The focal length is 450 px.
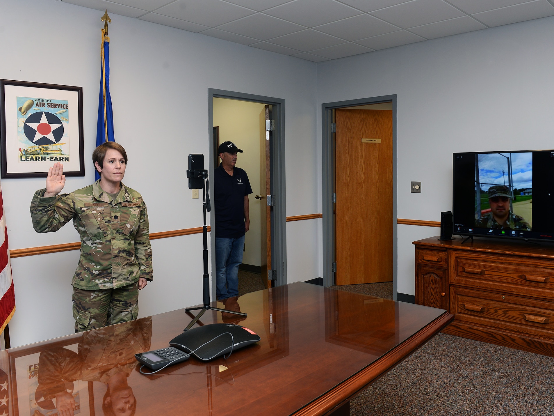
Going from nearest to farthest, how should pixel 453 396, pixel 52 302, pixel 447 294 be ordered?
pixel 453 396
pixel 52 302
pixel 447 294

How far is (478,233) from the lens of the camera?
373 centimetres

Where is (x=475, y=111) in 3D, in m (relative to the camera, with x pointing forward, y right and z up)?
(3.99, 1.76, 0.85)

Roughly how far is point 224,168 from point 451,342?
97.2 inches

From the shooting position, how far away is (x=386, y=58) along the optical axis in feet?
14.9

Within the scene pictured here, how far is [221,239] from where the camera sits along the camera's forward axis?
4.22 m

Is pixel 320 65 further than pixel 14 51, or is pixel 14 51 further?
pixel 320 65

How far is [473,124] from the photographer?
401 centimetres

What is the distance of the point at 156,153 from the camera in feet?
12.0

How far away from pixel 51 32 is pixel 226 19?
1261mm

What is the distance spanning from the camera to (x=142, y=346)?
5.12ft

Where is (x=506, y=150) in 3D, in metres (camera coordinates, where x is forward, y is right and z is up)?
(3.73, 1.90, 0.47)

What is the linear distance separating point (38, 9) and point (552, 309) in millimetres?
4063

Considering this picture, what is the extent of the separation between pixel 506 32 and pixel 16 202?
3976 millimetres

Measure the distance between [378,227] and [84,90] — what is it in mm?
3504

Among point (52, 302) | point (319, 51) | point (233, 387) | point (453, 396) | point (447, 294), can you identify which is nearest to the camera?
point (233, 387)

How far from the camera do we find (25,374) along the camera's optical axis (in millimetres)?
1343

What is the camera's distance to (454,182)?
3843 millimetres

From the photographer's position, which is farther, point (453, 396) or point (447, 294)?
point (447, 294)

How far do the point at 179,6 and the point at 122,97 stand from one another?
80 cm

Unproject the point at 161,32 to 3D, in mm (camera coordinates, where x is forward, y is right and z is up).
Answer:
(3674, -942, 1429)

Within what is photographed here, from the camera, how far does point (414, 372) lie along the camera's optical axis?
297 cm

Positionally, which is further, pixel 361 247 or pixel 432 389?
pixel 361 247
